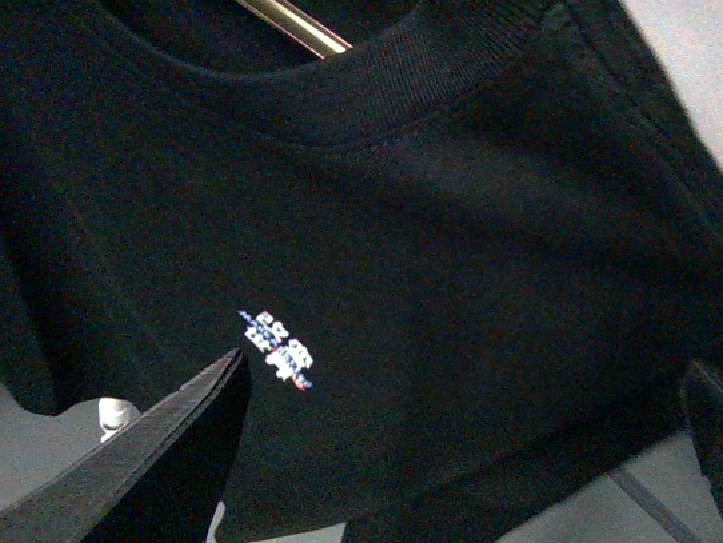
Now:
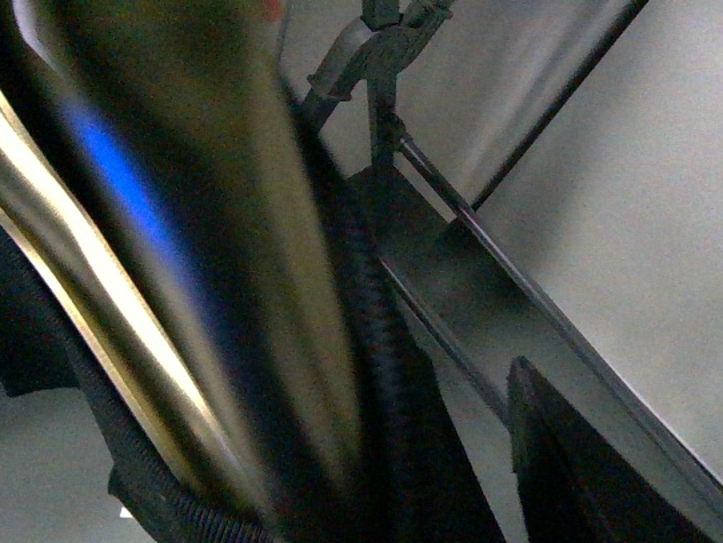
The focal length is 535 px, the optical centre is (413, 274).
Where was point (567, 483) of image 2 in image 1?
on the gripper
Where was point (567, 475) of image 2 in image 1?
on the gripper
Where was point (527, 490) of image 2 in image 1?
on the gripper
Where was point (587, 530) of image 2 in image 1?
on the gripper
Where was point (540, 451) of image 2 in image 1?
on the gripper
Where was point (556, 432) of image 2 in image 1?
on the gripper
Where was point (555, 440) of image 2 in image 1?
on the gripper
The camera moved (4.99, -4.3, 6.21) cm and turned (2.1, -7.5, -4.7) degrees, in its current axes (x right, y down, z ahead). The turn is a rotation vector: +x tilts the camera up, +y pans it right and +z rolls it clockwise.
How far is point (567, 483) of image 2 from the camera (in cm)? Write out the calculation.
In image 1: it moves with the camera, so can't triangulate
Depth by eye ≈ 7.2 cm
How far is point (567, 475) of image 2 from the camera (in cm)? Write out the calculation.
In image 1: it moves with the camera, so can't triangulate
Depth by eye ≈ 7.2 cm
